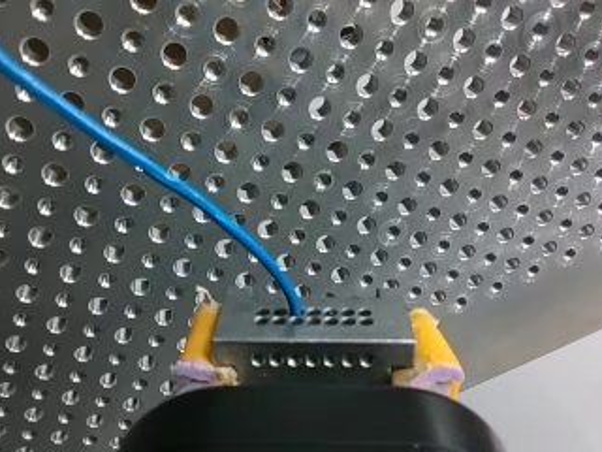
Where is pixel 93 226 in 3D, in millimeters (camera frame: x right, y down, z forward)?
(-82, 0, 226)

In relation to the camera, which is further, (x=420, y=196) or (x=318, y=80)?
(x=420, y=196)

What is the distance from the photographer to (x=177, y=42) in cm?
19.7

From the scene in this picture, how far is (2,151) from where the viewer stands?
204mm

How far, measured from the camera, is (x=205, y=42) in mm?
199

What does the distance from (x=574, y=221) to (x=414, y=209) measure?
0.086m

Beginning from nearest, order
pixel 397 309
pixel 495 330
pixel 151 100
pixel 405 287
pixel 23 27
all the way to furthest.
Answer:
pixel 397 309, pixel 23 27, pixel 151 100, pixel 405 287, pixel 495 330

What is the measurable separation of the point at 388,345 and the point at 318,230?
138 millimetres

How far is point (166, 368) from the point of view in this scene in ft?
0.896

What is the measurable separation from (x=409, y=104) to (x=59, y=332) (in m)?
0.178

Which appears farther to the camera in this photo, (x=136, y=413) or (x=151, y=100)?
(x=136, y=413)

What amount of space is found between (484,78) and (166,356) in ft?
0.616

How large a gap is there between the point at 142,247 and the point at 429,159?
12.7 cm

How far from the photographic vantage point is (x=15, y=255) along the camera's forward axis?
0.226 m

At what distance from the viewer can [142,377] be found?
272mm

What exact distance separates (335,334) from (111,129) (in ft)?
0.440

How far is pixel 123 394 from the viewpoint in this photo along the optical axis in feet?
0.904

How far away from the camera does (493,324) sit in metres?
0.305

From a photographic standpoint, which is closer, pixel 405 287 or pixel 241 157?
pixel 241 157

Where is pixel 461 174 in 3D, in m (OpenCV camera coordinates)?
(0.071, -0.023, 0.250)

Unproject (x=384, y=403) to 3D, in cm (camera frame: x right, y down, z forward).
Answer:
(1.3, 2.7, 8.4)

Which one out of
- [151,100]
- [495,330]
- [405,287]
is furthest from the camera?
[495,330]

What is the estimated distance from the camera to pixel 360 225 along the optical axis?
0.844ft
